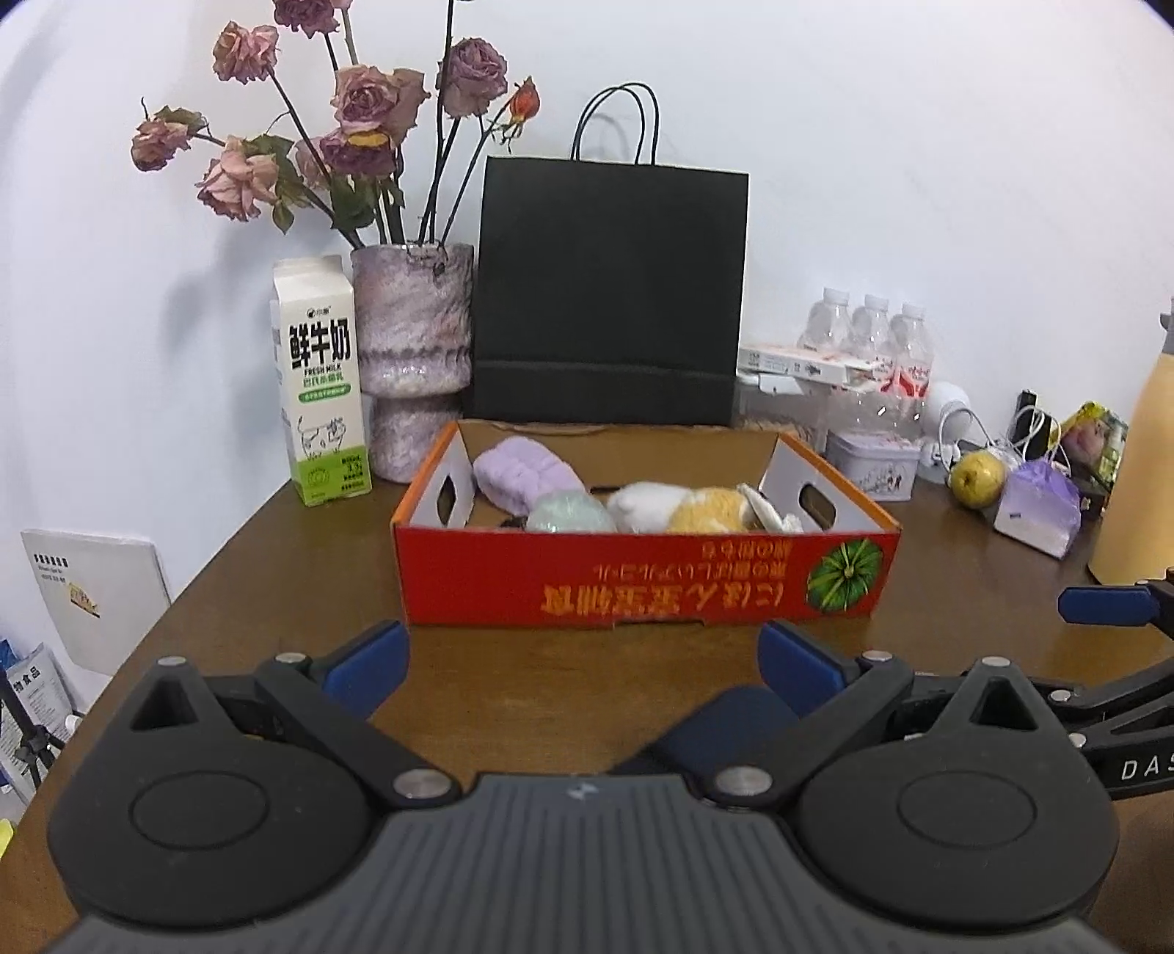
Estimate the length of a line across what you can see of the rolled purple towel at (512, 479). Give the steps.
Physical span ≈ 7.7 cm
Endpoints: (482, 493), (559, 458)
Apparent span = √((559 − 482)² + (493 − 458)²) = 85 px
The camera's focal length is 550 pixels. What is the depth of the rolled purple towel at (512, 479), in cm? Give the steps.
Depth = focal length × physical span / apparent span = 550 × 7.7 / 85 = 49.8 cm
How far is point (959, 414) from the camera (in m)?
0.595
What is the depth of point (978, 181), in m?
0.535
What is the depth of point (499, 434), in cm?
51.5
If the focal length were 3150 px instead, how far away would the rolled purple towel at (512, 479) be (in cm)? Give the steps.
Depth = focal length × physical span / apparent span = 3150 × 7.7 / 85 = 285.4 cm
